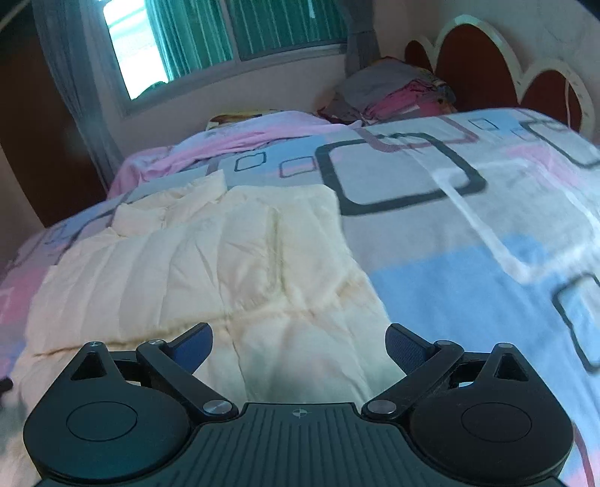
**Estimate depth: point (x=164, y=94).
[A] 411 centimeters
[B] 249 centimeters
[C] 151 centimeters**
C

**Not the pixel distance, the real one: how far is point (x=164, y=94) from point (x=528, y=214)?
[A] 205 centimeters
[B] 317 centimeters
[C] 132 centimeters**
A

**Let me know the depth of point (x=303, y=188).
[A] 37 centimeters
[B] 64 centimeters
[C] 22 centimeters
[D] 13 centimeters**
A

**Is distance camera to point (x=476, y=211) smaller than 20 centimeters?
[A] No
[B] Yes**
A

